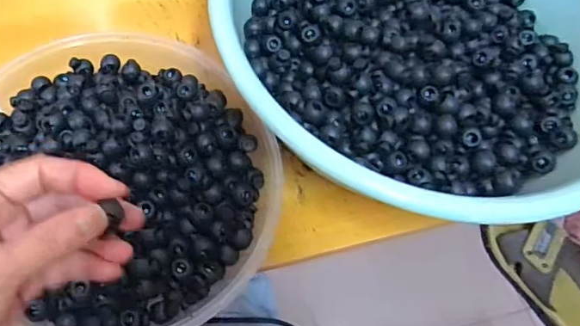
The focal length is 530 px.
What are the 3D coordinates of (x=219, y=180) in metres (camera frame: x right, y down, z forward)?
(-0.050, 0.011, 0.360)

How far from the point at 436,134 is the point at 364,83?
59 mm

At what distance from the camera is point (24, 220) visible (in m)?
0.248

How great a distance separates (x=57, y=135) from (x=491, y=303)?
2.667 ft

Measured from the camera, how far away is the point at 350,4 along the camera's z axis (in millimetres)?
417

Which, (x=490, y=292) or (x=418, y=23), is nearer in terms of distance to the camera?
(x=418, y=23)

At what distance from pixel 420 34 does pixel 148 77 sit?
0.205 m

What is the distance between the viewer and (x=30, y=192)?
237mm

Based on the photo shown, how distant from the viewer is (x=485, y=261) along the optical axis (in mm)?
970

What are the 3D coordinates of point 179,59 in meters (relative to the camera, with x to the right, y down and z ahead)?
(-0.088, -0.081, 0.402)

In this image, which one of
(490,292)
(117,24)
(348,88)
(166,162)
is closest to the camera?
(166,162)

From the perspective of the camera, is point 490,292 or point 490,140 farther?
point 490,292

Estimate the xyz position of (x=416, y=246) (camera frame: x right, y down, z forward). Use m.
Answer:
(0.210, 0.142, 0.981)

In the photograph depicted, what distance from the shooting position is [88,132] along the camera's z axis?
0.340 m

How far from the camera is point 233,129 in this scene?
374 millimetres

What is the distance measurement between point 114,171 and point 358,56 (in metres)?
0.193

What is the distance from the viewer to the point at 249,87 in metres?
0.322

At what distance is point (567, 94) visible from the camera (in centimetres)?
42.7

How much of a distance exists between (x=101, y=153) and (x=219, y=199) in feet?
0.280

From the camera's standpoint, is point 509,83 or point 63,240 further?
point 509,83

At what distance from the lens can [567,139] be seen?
0.398 meters

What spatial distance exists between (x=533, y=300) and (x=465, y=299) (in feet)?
0.333

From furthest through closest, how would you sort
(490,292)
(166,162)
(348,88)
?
(490,292)
(348,88)
(166,162)
